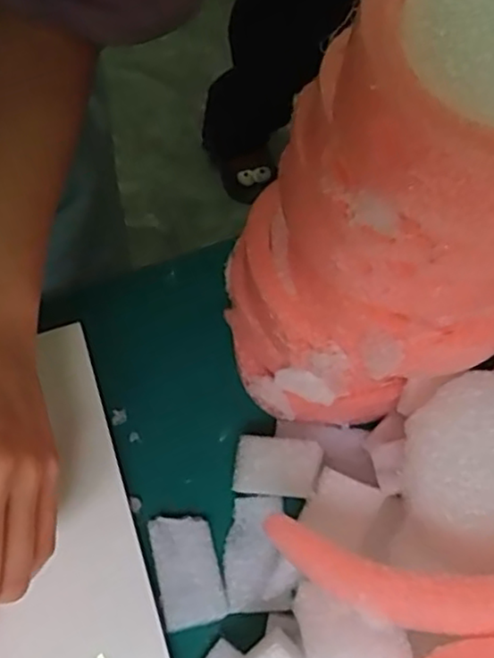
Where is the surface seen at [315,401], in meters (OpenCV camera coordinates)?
(0.031, 0.033, 0.320)

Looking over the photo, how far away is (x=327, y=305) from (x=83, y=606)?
0.563 feet

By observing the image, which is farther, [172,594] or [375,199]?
[172,594]

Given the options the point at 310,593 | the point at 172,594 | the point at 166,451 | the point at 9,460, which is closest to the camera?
the point at 9,460

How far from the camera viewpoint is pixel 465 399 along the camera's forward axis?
0.29 metres

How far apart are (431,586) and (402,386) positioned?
0.341 feet

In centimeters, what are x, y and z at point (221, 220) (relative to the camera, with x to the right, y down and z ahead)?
(-5.2, -21.4, 134.4)

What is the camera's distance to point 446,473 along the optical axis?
27.3 centimetres

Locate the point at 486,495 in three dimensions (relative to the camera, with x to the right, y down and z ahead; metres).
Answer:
(0.091, 0.063, 0.268)

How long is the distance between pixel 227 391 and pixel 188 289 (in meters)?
0.07

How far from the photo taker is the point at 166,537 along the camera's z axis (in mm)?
318

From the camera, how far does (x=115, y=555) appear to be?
313 millimetres

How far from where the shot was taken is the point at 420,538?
0.28 metres

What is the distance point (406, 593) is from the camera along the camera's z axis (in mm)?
238

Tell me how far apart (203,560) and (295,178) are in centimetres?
17.7

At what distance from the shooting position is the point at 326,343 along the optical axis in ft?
0.89

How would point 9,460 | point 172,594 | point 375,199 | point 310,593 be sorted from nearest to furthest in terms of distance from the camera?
point 375,199 < point 9,460 < point 310,593 < point 172,594

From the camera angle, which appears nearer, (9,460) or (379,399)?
(9,460)

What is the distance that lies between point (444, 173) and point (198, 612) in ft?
0.73

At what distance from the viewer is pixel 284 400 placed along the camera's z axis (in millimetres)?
328

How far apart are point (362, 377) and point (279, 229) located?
0.232 ft

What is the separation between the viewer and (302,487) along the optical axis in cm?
30.4
